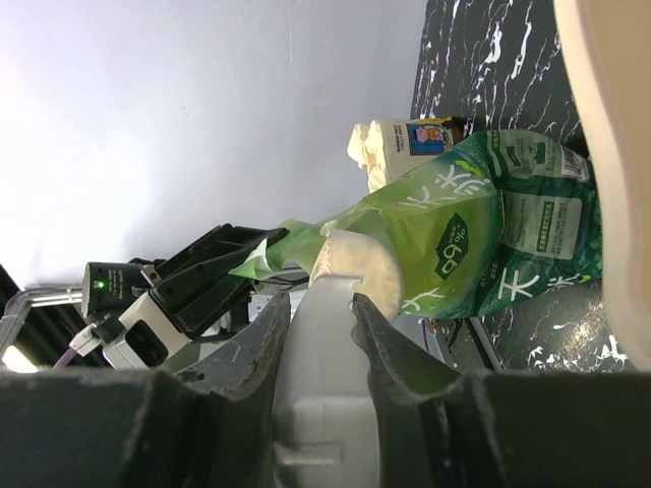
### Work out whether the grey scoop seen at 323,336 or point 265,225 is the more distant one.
point 265,225

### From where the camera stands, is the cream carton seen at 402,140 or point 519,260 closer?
point 519,260

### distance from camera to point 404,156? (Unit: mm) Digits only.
513

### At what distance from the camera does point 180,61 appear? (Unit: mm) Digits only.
663

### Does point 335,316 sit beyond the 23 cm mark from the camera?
no

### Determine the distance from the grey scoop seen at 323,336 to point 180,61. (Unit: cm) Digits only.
68.6

